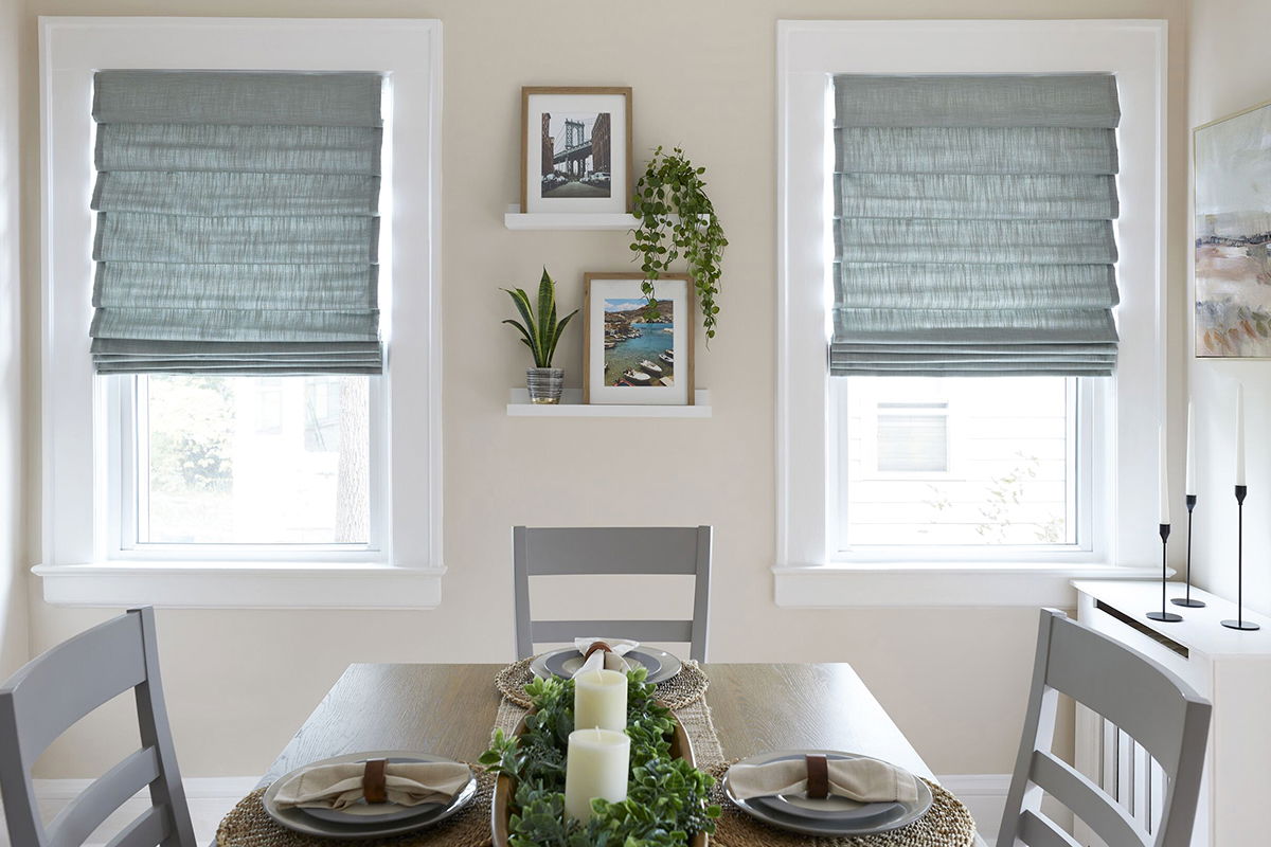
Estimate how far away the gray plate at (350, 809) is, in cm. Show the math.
Edges: (262, 803), (476, 786)
Real size: about 25.1 cm
Size in the image = sqrt((476 - 262)^2 + (803 - 786)^2) = 215 px
Focal length: about 1010 px
Distance = focal length * real size / size in the image = 1010 * 25.1 / 215 = 117.9 cm
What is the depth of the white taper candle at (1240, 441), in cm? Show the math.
Edges: (1240, 385), (1240, 486)
Real size: about 23.4 cm
Size in the image = 486 - 385 = 101 px
Distance = focal length * real size / size in the image = 1010 * 23.4 / 101 = 234.0 cm
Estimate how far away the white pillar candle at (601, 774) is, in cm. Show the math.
Edges: (586, 729), (586, 820)
Real size: about 8.9 cm
Size in the image = 820 - 729 = 91 px
Distance = focal length * real size / size in the image = 1010 * 8.9 / 91 = 98.8 cm
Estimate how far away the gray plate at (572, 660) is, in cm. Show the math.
Edges: (533, 659), (681, 666)
Real size: about 25.9 cm
Size in the image = sqrt((681 - 533)^2 + (666 - 659)^2) = 148 px
Distance = focal length * real size / size in the image = 1010 * 25.9 / 148 = 176.8 cm
